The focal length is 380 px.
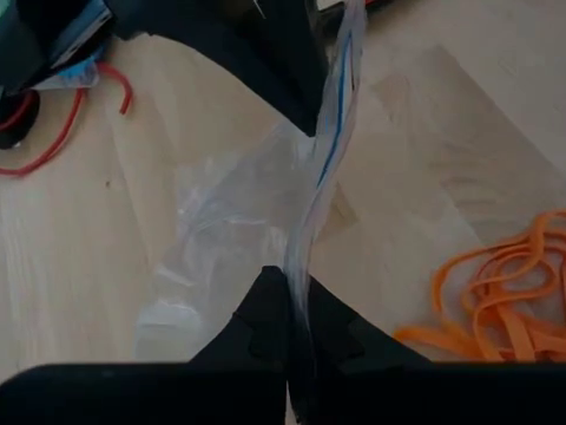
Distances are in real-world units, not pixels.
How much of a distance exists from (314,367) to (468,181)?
149 millimetres

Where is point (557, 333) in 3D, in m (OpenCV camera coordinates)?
(0.104, 0.046, 0.152)

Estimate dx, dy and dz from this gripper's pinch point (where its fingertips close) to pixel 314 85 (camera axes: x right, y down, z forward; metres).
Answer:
(0.009, -0.063, 0.022)

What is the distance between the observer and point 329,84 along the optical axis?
0.136 m

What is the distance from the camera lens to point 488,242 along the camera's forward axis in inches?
7.04

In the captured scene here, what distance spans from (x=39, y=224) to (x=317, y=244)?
229 millimetres

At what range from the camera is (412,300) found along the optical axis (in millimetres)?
182

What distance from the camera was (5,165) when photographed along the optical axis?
0.329 metres

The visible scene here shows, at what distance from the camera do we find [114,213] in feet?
0.868

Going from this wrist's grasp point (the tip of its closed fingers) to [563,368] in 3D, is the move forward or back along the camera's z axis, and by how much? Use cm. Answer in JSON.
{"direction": "back", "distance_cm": 7.2}

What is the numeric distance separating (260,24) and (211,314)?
0.153 meters

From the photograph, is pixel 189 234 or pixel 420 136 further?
pixel 189 234

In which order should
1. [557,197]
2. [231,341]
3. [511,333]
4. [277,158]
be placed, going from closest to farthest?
[231,341]
[511,333]
[557,197]
[277,158]

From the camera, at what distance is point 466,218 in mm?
185

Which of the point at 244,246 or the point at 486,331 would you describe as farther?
the point at 244,246

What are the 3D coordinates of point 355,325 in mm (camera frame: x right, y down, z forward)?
(13, 21, 72)

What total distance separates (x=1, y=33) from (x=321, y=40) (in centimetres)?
10.7

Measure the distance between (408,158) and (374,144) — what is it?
0.020 metres

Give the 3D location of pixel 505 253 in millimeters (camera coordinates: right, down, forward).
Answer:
(97, 18, 173)

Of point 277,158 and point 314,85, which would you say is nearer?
point 314,85

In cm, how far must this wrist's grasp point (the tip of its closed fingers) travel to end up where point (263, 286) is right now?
2.1

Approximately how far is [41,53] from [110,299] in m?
0.169

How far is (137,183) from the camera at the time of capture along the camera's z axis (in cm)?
26.4

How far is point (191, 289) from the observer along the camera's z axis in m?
0.225

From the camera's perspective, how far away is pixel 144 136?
276 millimetres

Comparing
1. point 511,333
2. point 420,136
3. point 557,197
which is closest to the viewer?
point 511,333

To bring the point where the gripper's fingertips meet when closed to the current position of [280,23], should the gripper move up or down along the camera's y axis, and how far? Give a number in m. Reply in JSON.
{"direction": "up", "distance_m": 0.079}
